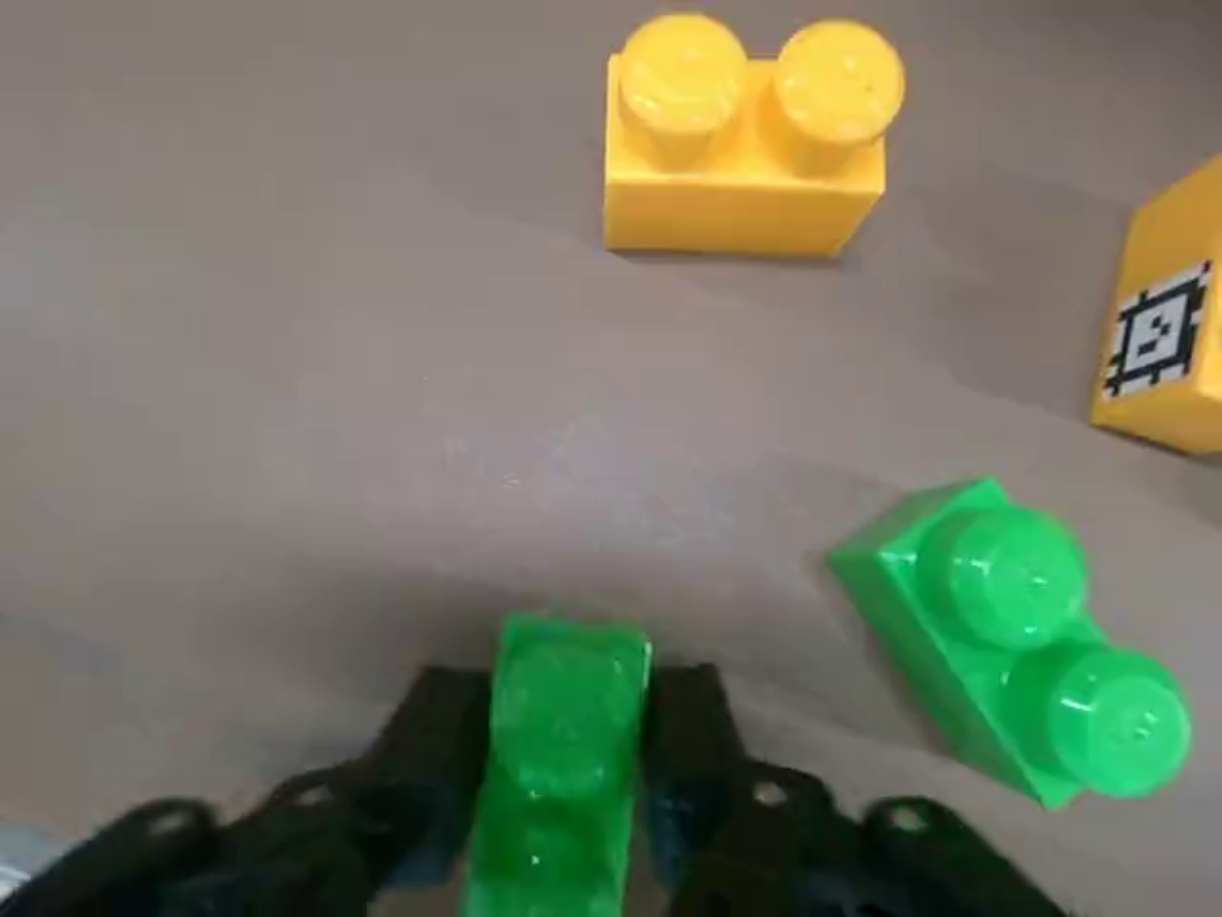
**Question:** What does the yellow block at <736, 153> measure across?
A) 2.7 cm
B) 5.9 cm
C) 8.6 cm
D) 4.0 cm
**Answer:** B

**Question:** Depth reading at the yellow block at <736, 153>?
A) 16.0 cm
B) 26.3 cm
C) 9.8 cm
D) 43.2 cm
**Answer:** A

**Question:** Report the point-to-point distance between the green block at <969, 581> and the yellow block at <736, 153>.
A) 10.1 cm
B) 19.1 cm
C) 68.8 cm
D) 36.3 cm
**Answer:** A

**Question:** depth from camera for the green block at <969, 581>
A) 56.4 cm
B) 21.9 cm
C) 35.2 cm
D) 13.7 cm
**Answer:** D

